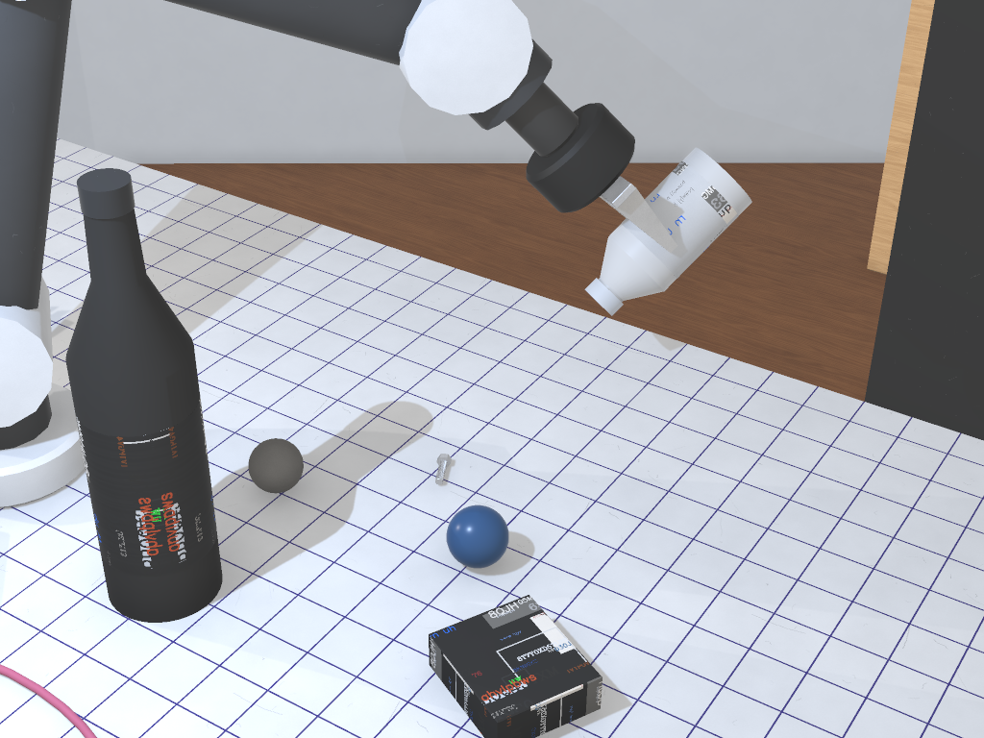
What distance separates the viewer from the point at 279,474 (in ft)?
3.477

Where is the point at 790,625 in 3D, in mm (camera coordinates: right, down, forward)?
(195, 168, 972)

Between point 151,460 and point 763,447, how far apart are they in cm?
47.6

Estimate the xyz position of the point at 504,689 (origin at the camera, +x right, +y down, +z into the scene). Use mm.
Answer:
(8, 191, 883)

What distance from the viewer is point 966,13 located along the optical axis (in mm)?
2065

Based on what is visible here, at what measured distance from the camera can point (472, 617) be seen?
0.935 m

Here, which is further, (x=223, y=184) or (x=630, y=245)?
(x=223, y=184)

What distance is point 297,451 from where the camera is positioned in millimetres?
1074

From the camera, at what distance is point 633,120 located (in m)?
3.214

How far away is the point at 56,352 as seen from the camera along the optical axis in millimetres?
1240

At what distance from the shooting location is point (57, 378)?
3.961ft

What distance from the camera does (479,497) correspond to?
3.548ft

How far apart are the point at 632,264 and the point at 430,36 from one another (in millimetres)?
239

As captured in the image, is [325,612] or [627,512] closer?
[325,612]

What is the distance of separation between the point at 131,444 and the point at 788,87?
2.525m

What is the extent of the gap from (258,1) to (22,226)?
21.6 centimetres

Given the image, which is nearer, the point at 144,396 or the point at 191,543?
the point at 144,396
